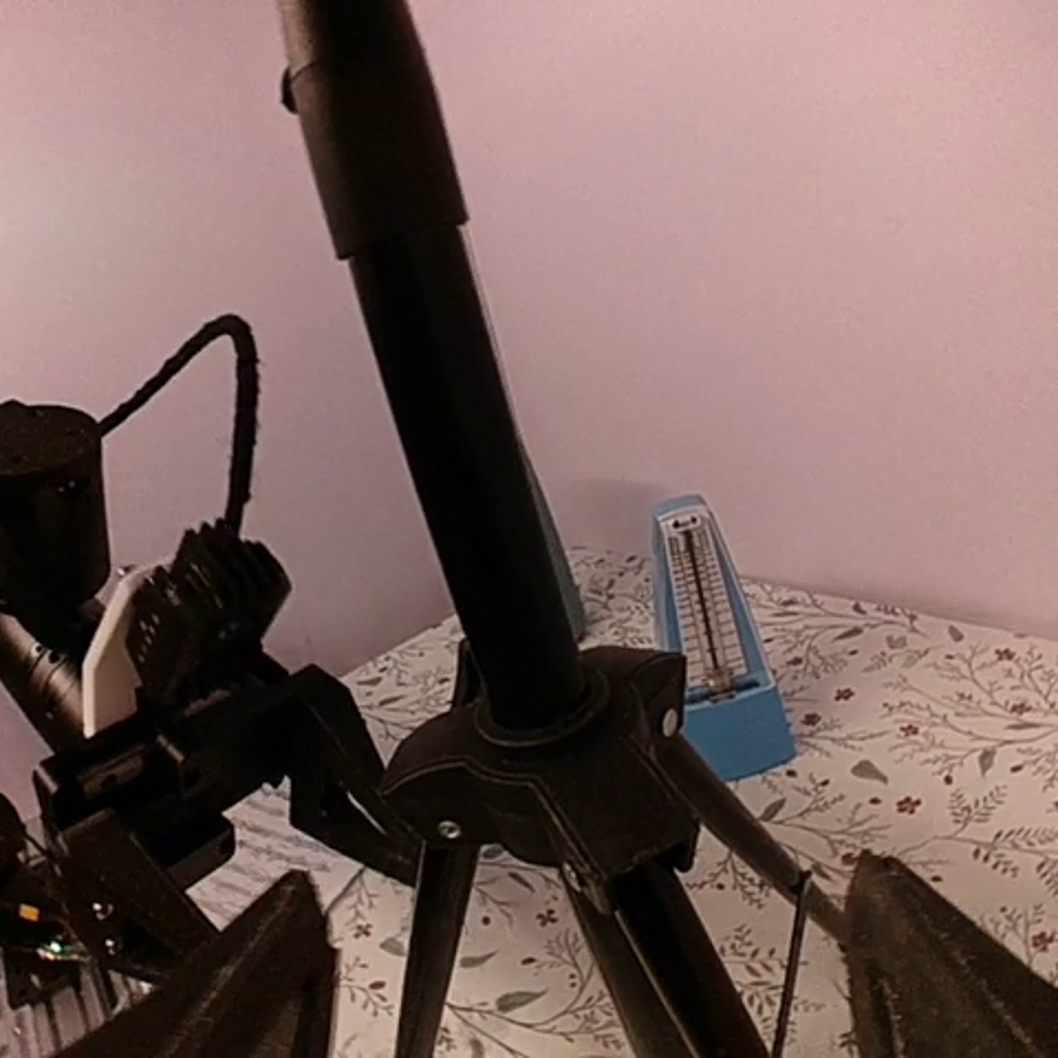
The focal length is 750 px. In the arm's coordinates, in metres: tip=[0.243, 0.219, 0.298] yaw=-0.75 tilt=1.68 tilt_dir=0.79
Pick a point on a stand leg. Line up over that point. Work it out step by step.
Stand leg: pixel (657, 920)
Going straight down, the gripper lands: below the picture
Error right in the picture ≈ 0.005 m
Error up in the picture ≈ 0.024 m
Picture right, in the arm's axes = (cos(yaw), sin(yaw)) = (cos(-0.75), sin(-0.75)) = (0.732, -0.682)
Picture up, in the arm's axes = (-sin(yaw), cos(yaw)) = (0.682, 0.732)
Move = error right × picture right + error up × picture up = 0.005 × (0.732, -0.682) + 0.024 × (0.682, 0.732) = (0.020, 0.014) m
New position = tip + move = (0.243, 0.219) + (0.020, 0.014) = (0.263, 0.233) m
Length of the move = √(0.020² + 0.014²) = 0.024 m
Already lined up (within 0.02 m)? 0.024 ≥ 0.02, so no
